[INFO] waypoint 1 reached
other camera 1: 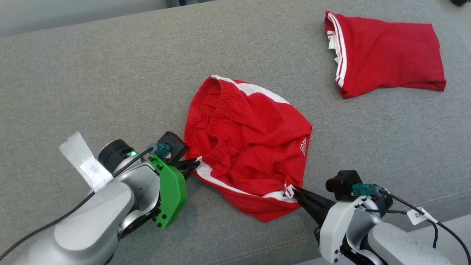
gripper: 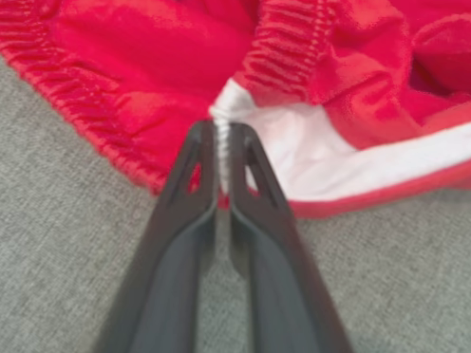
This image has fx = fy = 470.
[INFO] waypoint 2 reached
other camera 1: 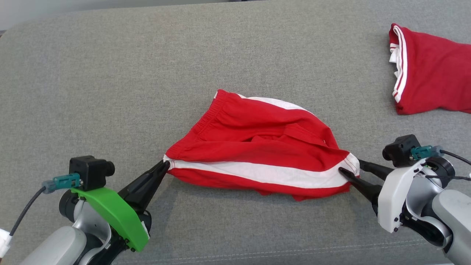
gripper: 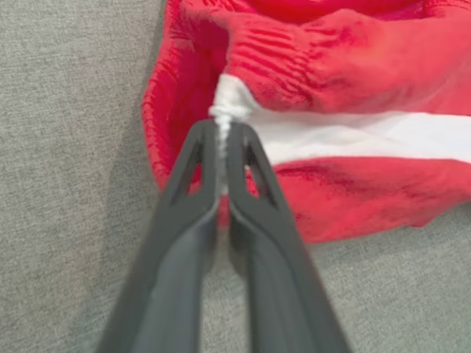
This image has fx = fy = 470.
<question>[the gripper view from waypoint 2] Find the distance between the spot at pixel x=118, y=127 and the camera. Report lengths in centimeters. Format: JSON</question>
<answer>{"result_cm": 18.4}</answer>
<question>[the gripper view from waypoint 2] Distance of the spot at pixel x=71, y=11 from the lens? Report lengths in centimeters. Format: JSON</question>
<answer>{"result_cm": 19.0}</answer>
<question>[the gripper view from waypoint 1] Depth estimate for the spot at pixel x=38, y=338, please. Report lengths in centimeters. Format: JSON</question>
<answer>{"result_cm": 11.8}</answer>
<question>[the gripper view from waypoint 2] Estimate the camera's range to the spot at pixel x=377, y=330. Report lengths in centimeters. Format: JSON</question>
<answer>{"result_cm": 22.0}</answer>
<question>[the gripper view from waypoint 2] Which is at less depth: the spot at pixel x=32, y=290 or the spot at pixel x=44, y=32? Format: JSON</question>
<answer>{"result": "spot at pixel x=32, y=290"}</answer>
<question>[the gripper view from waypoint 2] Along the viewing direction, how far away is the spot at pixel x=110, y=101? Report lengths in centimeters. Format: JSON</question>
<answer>{"result_cm": 18.6}</answer>
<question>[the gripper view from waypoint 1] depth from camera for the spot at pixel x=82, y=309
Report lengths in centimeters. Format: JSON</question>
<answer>{"result_cm": 12.0}</answer>
